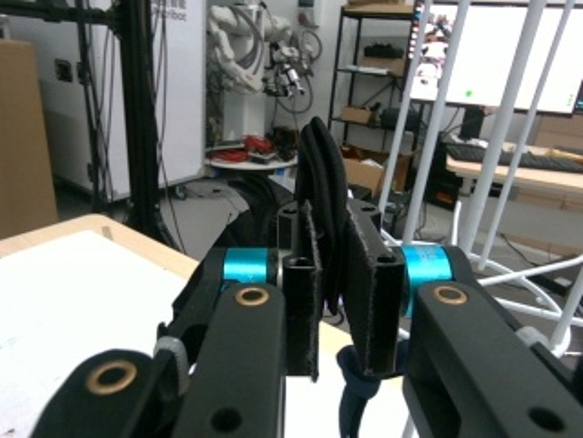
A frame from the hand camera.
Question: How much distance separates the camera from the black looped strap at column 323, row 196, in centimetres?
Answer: approx. 10cm

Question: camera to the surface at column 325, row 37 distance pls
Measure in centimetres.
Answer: approx. 324cm

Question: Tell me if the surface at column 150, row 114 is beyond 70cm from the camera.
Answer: yes

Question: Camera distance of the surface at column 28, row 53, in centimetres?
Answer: approx. 163cm

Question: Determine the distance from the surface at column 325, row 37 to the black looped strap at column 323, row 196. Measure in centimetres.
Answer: approx. 347cm

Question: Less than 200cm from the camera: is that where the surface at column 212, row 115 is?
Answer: no

